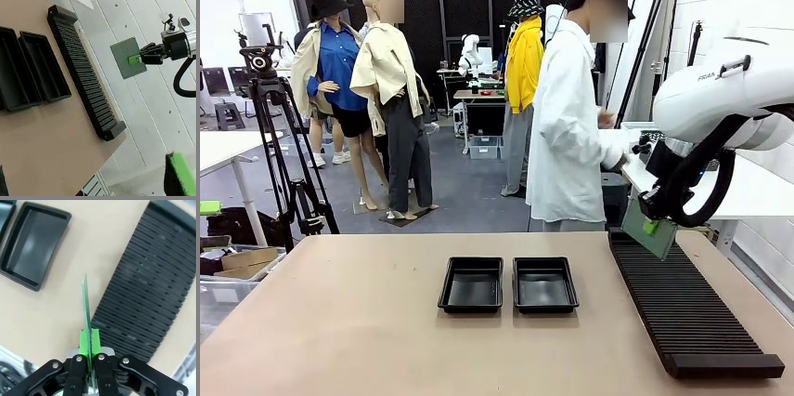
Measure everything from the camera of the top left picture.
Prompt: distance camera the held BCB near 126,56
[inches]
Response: 34.5 inches

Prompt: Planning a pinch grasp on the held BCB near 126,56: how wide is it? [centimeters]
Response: 7.2 centimeters

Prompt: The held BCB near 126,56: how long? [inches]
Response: 4.3 inches

